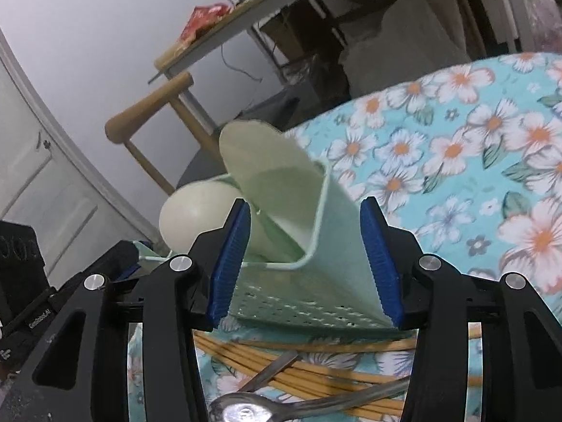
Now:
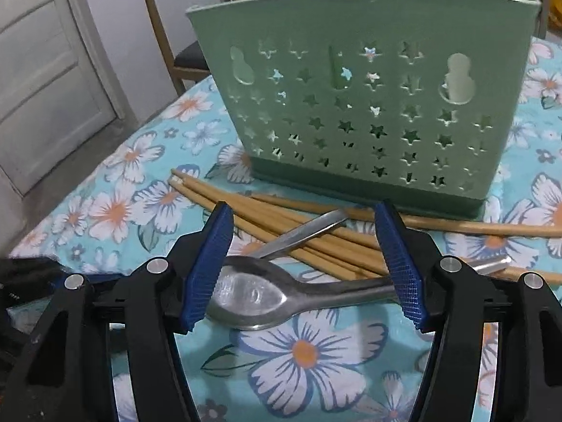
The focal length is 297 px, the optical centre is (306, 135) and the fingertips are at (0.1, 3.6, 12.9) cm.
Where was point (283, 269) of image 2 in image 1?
[265, 397]
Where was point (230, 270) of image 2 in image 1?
[231, 402]
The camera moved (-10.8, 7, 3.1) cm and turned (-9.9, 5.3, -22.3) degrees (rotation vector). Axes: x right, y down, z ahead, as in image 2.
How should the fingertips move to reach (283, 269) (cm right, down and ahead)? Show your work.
Same point in image 1: (265, 397)
Lens distortion: too large to triangulate
Depth: about 16.3 cm
Right of the camera: about -1.3 cm
Down from the camera: about 8.0 cm
Offset = (right, down, depth) - fingertips = (-1.3, 8.0, 16.3) - (0.1, 3.6, 12.9) = (-1.4, 4.4, 3.4) cm
Between the fingers? no
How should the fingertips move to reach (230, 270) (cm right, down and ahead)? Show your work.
Same point in image 1: (231, 402)
Lens distortion: too large to triangulate
Depth: about 15.7 cm
Right of the camera: about -4.4 cm
Down from the camera: about 7.9 cm
Offset = (right, down, depth) - fingertips = (-4.4, 7.9, 15.7) - (0.1, 3.6, 12.9) = (-4.5, 4.3, 2.8) cm
Between the fingers? no
